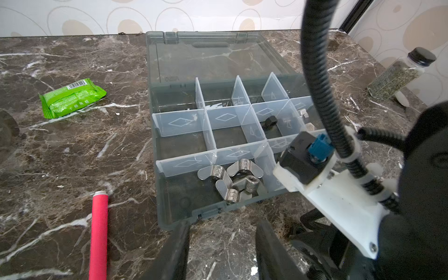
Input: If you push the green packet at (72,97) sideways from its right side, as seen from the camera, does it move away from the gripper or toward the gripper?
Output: away from the gripper
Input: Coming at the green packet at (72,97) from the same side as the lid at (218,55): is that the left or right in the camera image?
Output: right
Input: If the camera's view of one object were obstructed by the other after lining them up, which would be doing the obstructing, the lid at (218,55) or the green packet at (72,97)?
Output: the green packet
